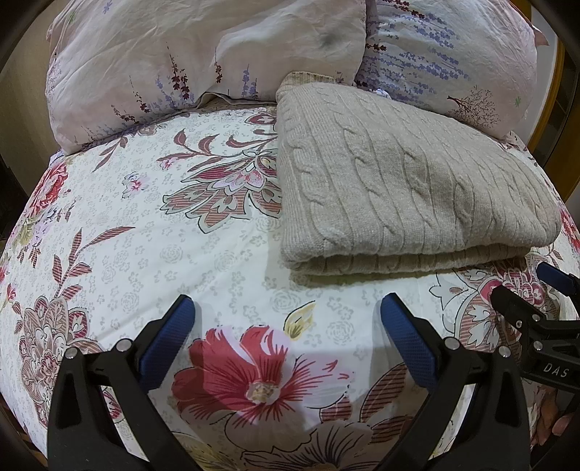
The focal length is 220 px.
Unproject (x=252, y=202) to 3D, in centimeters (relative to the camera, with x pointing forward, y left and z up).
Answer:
(15.4, 2.6, 2.4)

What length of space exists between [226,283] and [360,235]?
2.98 inches

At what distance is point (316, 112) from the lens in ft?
0.446

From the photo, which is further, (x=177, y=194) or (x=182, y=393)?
(x=177, y=194)

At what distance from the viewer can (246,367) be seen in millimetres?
93

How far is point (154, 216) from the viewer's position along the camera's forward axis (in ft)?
0.484

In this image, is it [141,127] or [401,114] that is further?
[141,127]

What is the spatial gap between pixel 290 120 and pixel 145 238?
13.4cm

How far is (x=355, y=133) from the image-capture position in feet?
0.383

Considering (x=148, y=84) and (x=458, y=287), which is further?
(x=148, y=84)

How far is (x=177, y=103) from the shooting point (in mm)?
235

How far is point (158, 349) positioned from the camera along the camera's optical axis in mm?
70

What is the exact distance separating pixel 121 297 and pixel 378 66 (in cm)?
39.1

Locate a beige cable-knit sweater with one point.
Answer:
(410, 185)

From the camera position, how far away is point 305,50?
0.659ft

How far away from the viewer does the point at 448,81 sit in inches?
8.37

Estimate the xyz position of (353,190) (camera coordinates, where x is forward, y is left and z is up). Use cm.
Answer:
(10.8, -3.3, 2.3)

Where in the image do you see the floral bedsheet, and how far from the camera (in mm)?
(174,232), 139 mm

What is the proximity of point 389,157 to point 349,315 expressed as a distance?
90 millimetres
